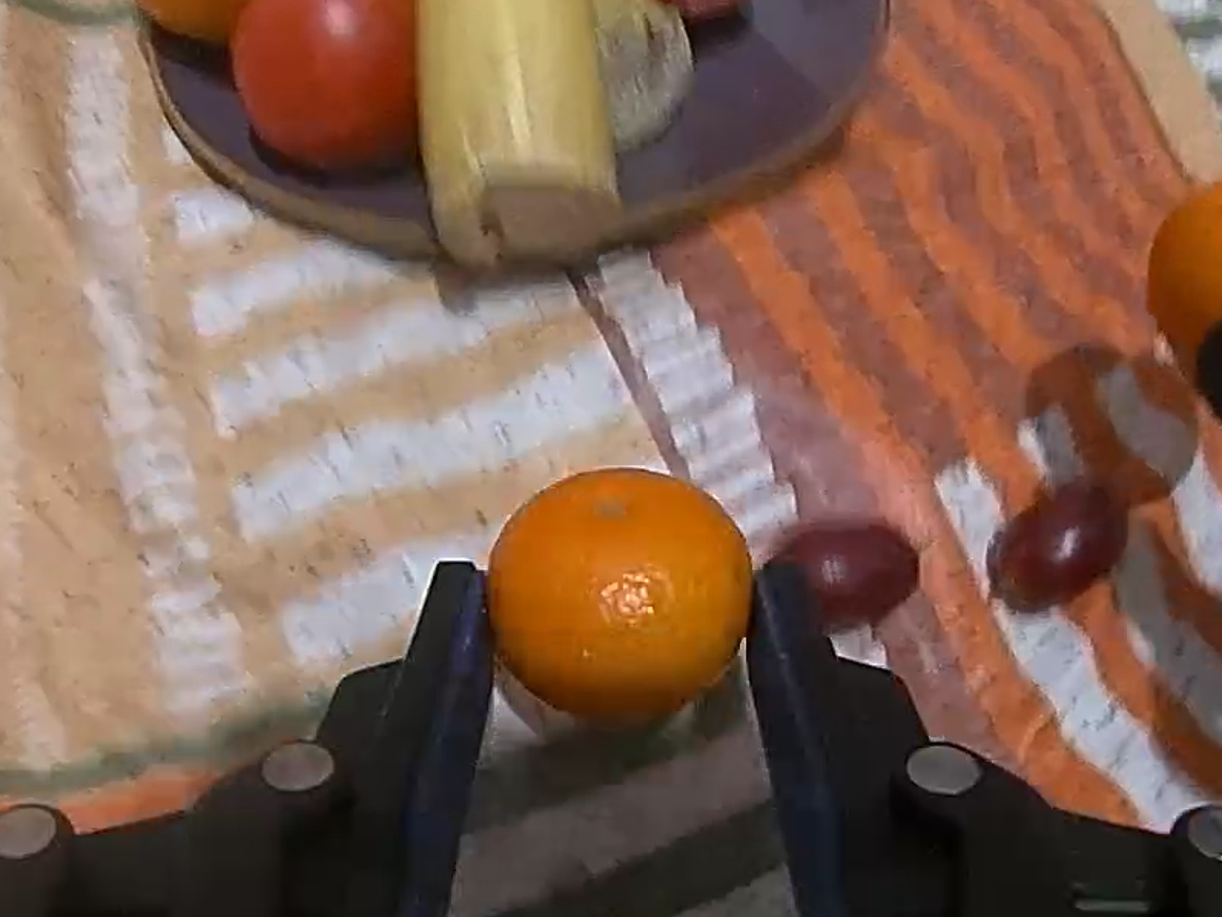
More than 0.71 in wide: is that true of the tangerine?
Yep.
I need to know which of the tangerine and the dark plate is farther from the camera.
The dark plate.
